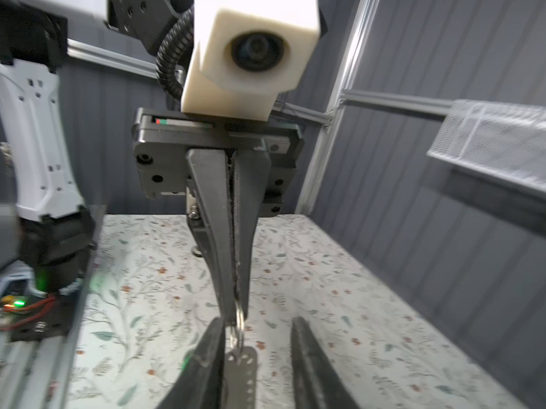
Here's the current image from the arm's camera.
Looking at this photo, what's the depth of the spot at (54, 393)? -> I'd estimate 274 millimeters.
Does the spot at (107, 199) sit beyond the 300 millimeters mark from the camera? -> Yes.
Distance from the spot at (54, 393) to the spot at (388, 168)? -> Estimated: 837 millimeters.
